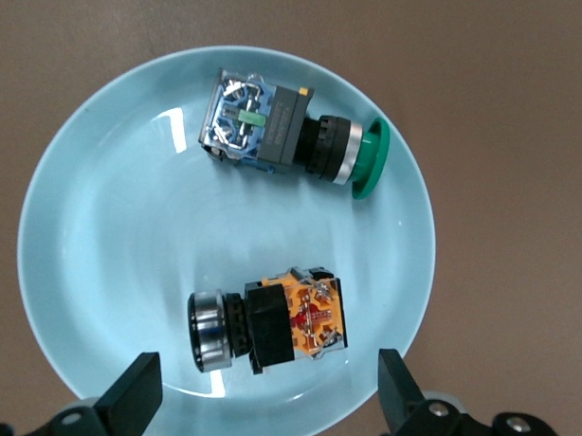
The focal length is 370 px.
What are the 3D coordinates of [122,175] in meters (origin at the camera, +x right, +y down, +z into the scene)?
(-0.078, -0.020, 0.171)

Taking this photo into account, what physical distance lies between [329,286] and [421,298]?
0.163ft

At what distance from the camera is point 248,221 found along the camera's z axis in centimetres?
18.1

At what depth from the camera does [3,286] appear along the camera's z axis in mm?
167

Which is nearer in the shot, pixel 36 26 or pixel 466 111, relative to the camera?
pixel 36 26

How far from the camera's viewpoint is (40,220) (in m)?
0.155

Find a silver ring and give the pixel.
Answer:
[212,331]

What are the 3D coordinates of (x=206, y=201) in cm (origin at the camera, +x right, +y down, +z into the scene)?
(-4.1, -0.8, 17.8)

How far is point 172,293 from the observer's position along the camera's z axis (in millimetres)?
177

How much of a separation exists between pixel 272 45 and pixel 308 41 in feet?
0.060

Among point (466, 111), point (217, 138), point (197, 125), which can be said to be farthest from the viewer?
point (466, 111)

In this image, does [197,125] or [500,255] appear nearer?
[197,125]

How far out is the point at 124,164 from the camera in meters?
0.171

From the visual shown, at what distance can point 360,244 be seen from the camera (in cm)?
18.9

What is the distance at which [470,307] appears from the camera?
200 millimetres

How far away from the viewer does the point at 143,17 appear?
172 millimetres

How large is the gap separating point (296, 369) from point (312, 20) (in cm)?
17.6

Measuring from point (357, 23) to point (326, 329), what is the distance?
0.500ft
